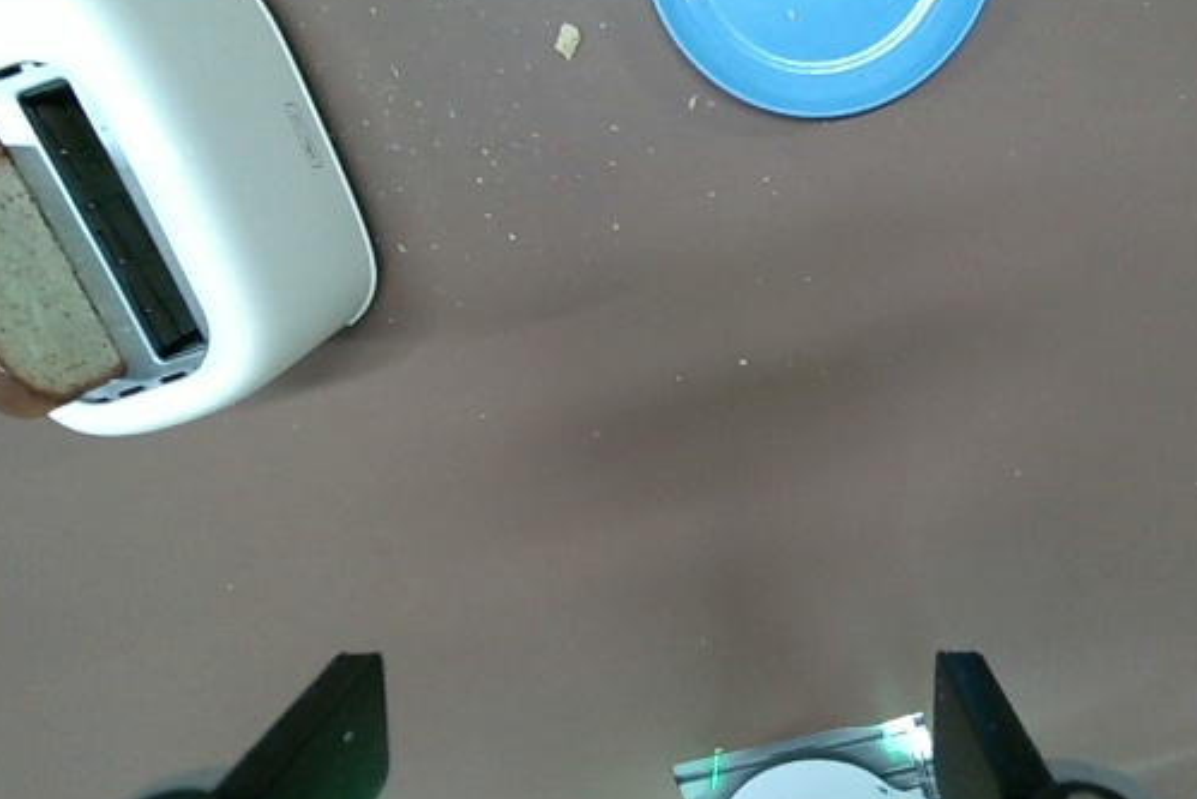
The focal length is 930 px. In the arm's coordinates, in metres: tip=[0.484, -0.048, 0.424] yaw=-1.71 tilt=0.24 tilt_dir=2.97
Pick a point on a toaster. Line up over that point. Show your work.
Toaster: pixel (135, 80)
Spot straight below the gripper: (710, 190)
Gap right in the image: about -0.245 m
Gap up in the image: about 0.084 m
Image right, in the arm's axes = (cos(yaw), sin(yaw)) = (cos(-1.71), sin(-1.71)) = (-0.139, -0.990)
Image up, in the arm's axes = (-sin(yaw), cos(yaw)) = (0.990, -0.139)
Move = gap right * image right + gap up * image up = -0.245 * (-0.139, -0.990) + 0.084 * (0.990, -0.139) = (0.117, 0.231) m
Goal = tip + move = (0.484, -0.048) + (0.117, 0.231) = (0.601, 0.183) m
Length of the move = sqrt(0.117^2 + 0.231^2) = 0.259 m
Lined up already (within 0.02 m)? 0.259 >= 0.02, so no
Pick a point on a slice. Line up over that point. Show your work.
Slice: pixel (29, 344)
Spot straight below the gripper: (710, 190)
Gap right in the image: about -0.279 m
Gap up in the image: about -0.018 m
Image right, in the arm's axes = (cos(yaw), sin(yaw)) = (cos(-1.71), sin(-1.71)) = (-0.139, -0.990)
Image up, in the arm's axes = (-sin(yaw), cos(yaw)) = (0.990, -0.139)
Move = gap right * image right + gap up * image up = -0.279 * (-0.139, -0.990) + (-0.018) * (0.990, -0.139) = (0.021, 0.279) m
Goal = tip + move = (0.484, -0.048) + (0.021, 0.279) = (0.505, 0.231) m
Length of the move = sqrt(0.021^2 + 0.279^2) = 0.280 m
Lined up already (within 0.02 m)? 0.280 >= 0.02, so no
